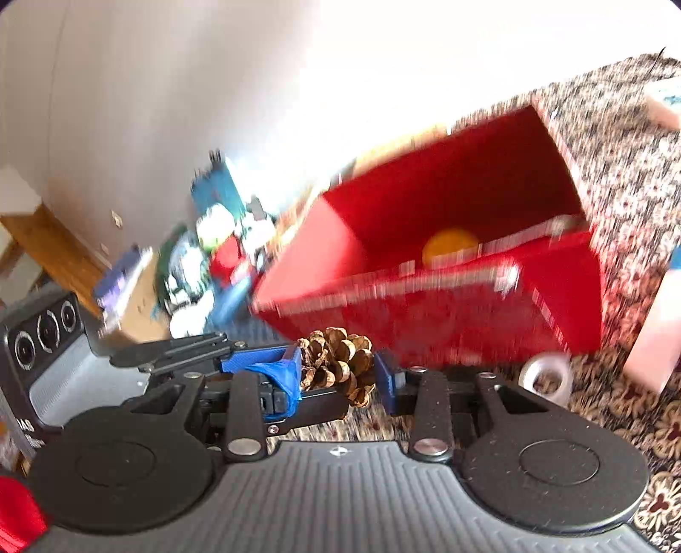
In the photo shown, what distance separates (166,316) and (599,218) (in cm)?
127.8

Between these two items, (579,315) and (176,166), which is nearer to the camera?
(579,315)

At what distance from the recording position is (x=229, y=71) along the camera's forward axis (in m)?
0.66

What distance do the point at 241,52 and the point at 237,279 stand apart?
58.3cm

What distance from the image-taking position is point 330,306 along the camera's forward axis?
23.8cm

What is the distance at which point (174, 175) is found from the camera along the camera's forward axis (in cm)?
100.3

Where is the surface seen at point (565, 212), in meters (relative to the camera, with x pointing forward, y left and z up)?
(0.282, -0.253, 0.072)

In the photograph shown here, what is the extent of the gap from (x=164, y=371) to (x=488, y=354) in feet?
0.74

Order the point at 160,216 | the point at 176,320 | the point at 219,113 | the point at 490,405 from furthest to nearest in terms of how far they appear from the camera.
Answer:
the point at 160,216 → the point at 176,320 → the point at 219,113 → the point at 490,405

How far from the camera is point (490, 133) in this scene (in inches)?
10.55

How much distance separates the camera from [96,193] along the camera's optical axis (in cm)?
125.0

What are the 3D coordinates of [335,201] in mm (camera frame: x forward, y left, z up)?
(408, 5, 99)

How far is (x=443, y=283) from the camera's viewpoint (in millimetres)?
175

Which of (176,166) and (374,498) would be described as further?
(176,166)

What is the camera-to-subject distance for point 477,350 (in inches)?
8.63

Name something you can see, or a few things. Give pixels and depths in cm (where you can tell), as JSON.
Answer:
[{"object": "patterned tabletop", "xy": [630, 179]}, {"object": "tape roll", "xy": [547, 379], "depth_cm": 19.7}]

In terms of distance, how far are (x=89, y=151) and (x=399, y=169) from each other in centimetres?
146.4

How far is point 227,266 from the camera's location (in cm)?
79.3
